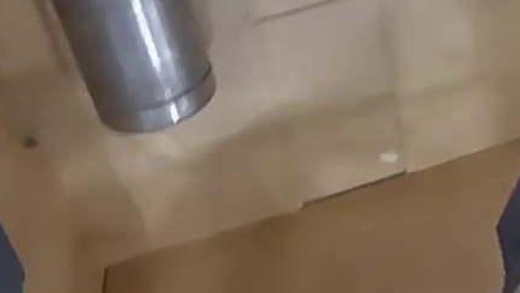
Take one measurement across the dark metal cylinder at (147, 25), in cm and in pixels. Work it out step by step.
Actual size: about 4.8 cm
Opposite edges: (71, 51), (195, 10)
Apparent size = sqrt((195 - 71)^2 + (51 - 10)^2) = 131 px
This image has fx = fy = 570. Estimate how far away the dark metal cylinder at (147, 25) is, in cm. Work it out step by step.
Distance from the camera = focal length * actual size / apparent size = 570 * 4.8 / 131 = 20.9 cm
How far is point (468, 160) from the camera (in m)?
0.315
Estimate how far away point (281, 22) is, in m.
0.266
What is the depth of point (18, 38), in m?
0.249
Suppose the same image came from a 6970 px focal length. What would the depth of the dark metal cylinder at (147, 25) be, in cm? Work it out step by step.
Distance from the camera = focal length * actual size / apparent size = 6970 * 4.8 / 131 = 255.4 cm
